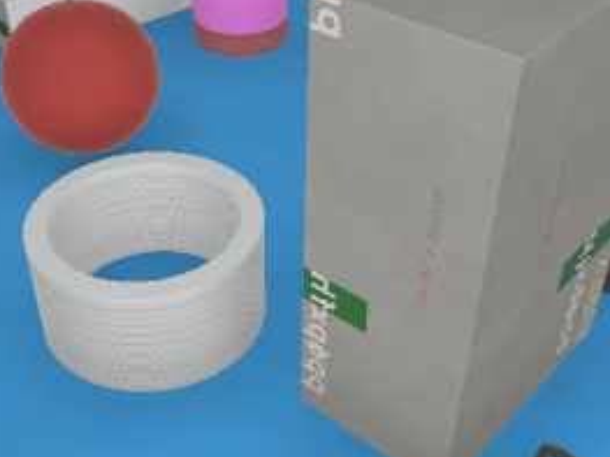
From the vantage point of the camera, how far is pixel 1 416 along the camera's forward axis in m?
0.330

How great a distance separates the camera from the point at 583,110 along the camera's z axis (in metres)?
0.254

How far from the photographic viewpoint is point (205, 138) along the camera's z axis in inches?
19.03

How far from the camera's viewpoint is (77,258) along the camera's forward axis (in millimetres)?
382

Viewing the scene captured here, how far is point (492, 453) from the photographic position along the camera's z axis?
12.72 inches

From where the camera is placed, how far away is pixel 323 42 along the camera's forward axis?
0.806ft

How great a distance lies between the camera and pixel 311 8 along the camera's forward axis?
242 millimetres

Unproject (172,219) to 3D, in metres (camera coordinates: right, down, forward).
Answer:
(-0.059, -0.004, 0.396)

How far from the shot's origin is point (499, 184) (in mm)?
229

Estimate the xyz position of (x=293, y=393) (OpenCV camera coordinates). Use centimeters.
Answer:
(-0.5, 6.3, 34.3)

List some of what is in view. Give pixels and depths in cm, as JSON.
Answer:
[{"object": "box", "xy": [476, 161], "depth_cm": 23.1}]
